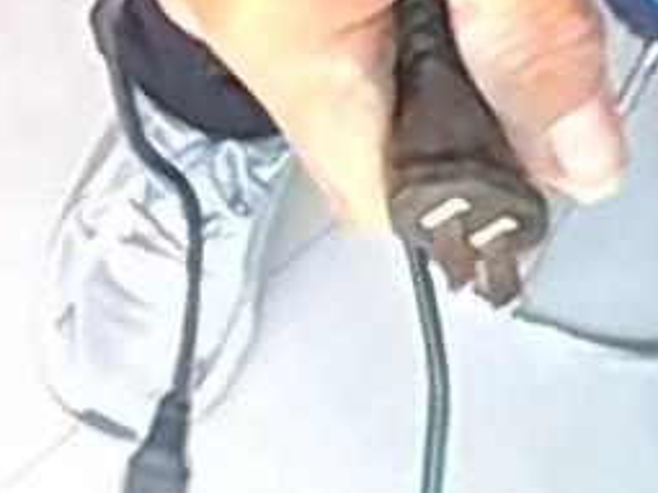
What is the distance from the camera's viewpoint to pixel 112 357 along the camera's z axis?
1038mm

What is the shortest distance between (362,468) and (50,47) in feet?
0.977

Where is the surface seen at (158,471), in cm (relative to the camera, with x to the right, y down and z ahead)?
(-6.2, 8.2, 72.9)

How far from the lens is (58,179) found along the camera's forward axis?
1.111 metres

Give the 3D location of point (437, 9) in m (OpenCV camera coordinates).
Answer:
(0.020, -0.043, 0.365)

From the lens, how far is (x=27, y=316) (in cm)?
108.1

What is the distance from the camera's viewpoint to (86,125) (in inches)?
44.19

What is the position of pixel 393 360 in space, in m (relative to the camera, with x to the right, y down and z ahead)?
(0.035, 0.063, 1.127)

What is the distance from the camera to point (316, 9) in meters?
0.343

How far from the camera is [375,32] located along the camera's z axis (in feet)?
1.148

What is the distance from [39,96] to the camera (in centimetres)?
112.7

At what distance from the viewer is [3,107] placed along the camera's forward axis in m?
1.123

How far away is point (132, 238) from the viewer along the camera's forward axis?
103.7 cm
